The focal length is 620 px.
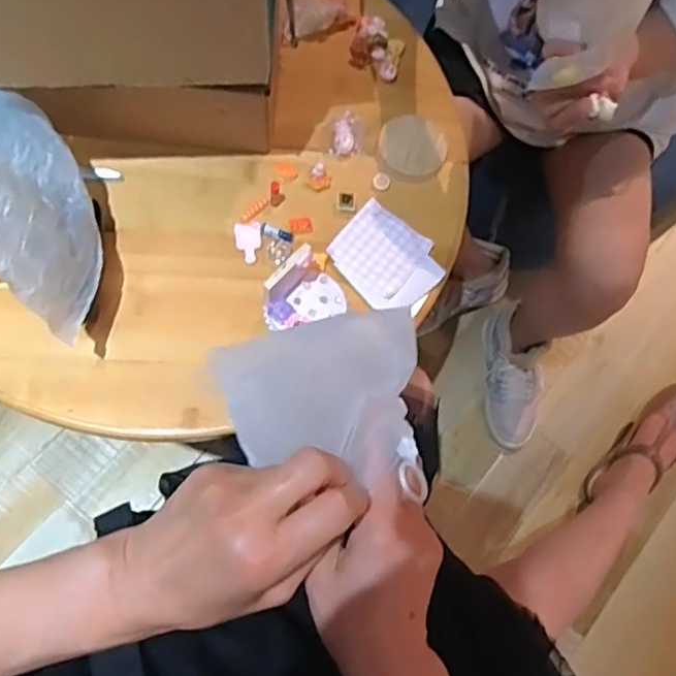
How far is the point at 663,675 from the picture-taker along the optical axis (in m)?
0.960

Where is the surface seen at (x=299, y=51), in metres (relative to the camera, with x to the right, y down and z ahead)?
(-0.035, -0.289, 0.678)

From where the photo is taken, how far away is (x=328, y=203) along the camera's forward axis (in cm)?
63.0

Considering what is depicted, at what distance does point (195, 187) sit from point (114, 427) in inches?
9.66

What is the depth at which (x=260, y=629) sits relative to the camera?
0.435 meters

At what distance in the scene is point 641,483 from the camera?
913 mm

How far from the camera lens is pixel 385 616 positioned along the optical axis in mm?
329

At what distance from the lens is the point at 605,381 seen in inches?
43.54

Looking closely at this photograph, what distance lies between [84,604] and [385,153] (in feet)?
1.615

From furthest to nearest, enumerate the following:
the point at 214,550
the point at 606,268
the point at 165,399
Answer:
1. the point at 606,268
2. the point at 165,399
3. the point at 214,550

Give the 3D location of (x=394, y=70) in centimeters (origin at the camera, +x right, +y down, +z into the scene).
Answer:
(6.3, -27.1, 67.5)

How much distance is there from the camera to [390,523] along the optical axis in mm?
335

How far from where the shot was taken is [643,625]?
98.4 cm

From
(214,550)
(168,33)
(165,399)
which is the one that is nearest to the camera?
(214,550)

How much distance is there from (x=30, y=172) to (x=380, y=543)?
404mm

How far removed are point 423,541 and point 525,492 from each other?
2.478 feet

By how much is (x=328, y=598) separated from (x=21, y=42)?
16.81 inches

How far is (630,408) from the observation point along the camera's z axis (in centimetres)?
109.3

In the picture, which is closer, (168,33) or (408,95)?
(168,33)

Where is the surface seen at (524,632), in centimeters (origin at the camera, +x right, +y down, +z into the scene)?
(19.3, 30.5, 59.8)

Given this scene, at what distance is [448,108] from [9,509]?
34.93 inches

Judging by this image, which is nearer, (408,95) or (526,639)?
(526,639)

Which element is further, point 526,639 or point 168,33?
point 526,639
